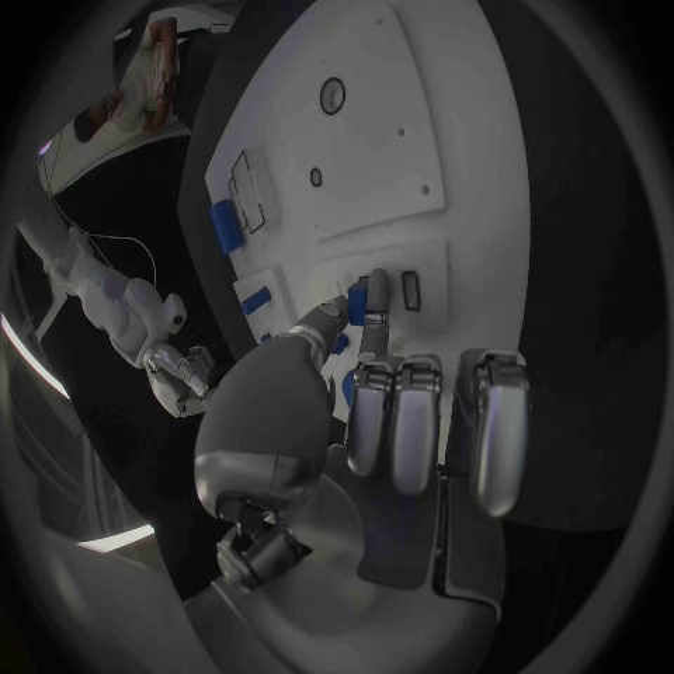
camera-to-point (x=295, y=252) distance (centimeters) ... 19
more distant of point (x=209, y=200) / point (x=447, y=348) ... point (x=209, y=200)
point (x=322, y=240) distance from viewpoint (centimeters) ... 16
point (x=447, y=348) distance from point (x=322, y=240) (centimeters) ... 13
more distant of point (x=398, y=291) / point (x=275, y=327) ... point (x=275, y=327)
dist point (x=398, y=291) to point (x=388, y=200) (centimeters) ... 5
